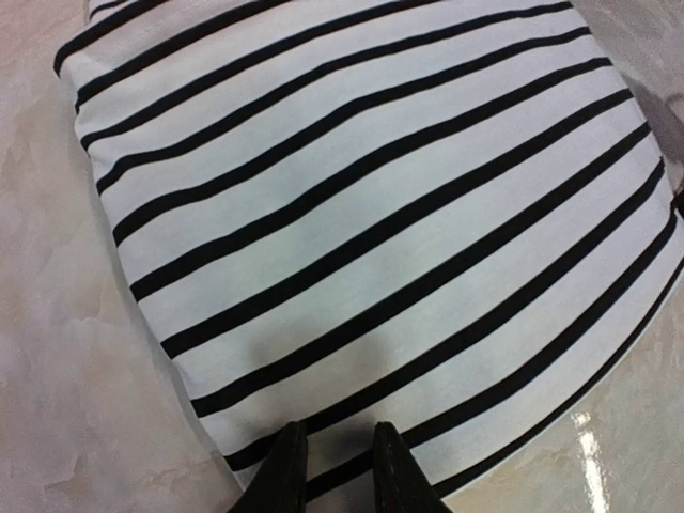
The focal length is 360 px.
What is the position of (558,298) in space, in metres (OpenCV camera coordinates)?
(0.080, 0.017, 0.115)

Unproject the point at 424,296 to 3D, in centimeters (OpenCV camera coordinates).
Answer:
(2.6, 1.4, 11.0)

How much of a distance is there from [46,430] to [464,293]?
0.502ft

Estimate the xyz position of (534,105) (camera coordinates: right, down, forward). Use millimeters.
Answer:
(80, -59, 126)

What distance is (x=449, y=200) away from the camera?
0.116m

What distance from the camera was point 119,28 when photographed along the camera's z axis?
118mm

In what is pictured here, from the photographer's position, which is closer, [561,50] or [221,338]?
[221,338]

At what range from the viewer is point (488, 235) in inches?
4.56

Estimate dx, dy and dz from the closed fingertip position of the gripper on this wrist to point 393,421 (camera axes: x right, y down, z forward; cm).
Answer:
(1.6, -0.2, 0.7)

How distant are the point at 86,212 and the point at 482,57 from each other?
164mm

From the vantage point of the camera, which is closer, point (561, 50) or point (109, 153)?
point (109, 153)

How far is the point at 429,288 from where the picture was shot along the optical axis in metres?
0.110

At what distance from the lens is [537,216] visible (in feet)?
0.392

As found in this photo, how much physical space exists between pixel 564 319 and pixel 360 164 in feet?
0.303

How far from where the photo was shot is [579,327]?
0.114 metres

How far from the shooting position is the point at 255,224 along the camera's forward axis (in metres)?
0.110

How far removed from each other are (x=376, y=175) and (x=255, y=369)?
70 mm

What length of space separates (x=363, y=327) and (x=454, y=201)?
0.168 ft

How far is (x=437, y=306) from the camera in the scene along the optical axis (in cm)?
10.9

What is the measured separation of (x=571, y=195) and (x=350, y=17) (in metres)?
0.112

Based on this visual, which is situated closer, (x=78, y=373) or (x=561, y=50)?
(x=78, y=373)

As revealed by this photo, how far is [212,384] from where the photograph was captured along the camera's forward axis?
96mm

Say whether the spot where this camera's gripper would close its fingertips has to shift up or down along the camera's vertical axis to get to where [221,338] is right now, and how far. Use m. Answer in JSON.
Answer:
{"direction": "up", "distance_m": 0.027}

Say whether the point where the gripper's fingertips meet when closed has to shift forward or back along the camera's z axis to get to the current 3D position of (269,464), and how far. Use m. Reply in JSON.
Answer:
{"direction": "back", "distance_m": 0.023}

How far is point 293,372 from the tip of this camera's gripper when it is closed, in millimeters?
24
